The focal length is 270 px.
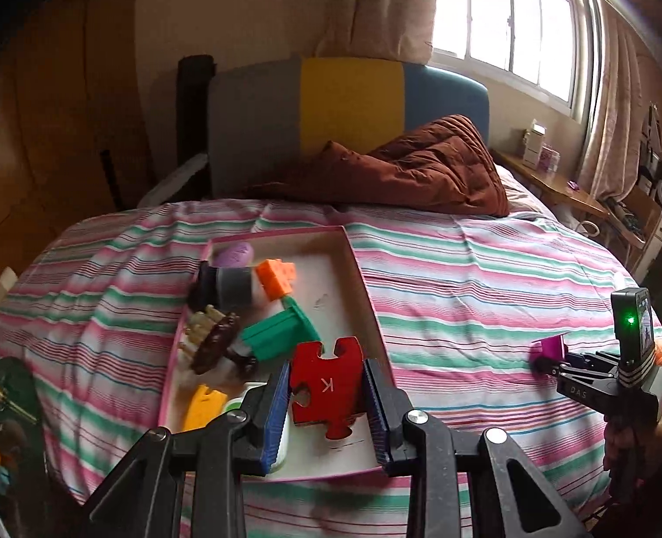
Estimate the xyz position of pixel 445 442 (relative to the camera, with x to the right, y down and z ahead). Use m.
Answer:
(0.033, 0.048, 0.059)

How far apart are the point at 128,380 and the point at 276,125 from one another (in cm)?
94.1

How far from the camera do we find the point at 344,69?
0.789 metres

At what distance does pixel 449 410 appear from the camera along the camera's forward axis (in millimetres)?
198

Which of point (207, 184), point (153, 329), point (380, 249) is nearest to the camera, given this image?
point (153, 329)

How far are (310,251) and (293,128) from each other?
28.83 inches

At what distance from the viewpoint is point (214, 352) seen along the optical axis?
7.70 inches

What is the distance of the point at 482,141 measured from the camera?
580 millimetres

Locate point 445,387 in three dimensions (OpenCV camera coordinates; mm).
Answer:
(108, 108, 218)

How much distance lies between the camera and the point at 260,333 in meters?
0.223

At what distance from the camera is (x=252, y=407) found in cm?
7.8

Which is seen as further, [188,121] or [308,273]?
[188,121]

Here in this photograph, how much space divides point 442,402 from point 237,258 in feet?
0.907

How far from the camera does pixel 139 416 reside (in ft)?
0.581

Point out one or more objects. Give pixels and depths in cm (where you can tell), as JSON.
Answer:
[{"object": "striped bed", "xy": [485, 286], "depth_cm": 33.8}, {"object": "pink box", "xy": [367, 290]}, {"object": "brown quilt", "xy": [424, 176], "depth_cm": 45.9}]

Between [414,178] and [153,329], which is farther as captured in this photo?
[414,178]

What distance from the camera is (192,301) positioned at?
0.258 meters

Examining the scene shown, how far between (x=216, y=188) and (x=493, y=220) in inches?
39.03
